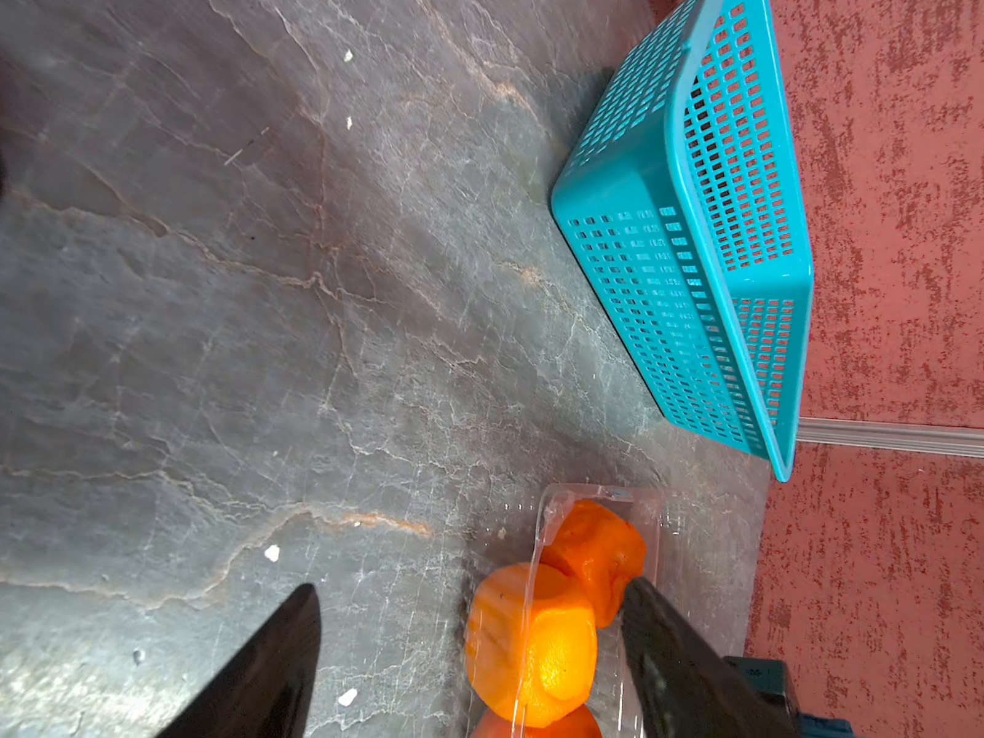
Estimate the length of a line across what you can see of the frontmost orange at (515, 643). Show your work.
Real size ≈ 7.0 cm
Edge pixels: (465, 638), (596, 652)
Size in pixels = √((596 − 465)² + (652 − 638)²) = 132 px
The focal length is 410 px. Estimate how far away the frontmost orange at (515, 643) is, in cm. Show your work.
Distance = focal length × real size / size in pixels = 410 × 7.0 / 132 = 21.7 cm
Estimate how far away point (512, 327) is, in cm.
27.6
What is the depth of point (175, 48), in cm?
14.8
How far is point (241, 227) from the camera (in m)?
0.16
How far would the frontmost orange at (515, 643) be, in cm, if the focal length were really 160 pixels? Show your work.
Distance = focal length × real size / size in pixels = 160 × 7.0 / 132 = 8.5 cm
